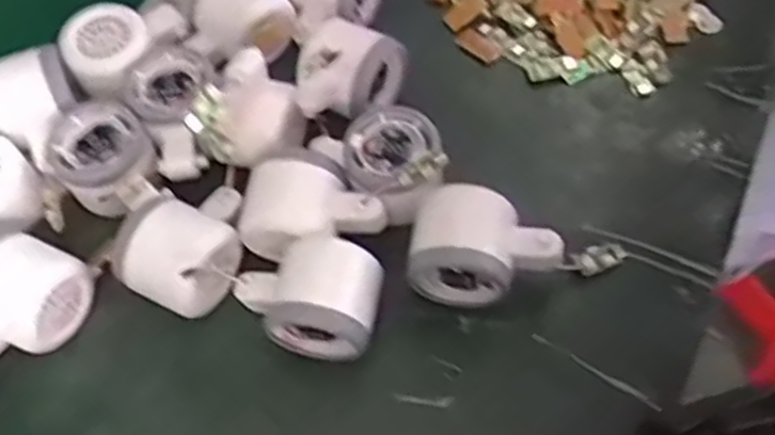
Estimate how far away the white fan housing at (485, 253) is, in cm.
46.8
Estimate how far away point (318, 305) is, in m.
0.44
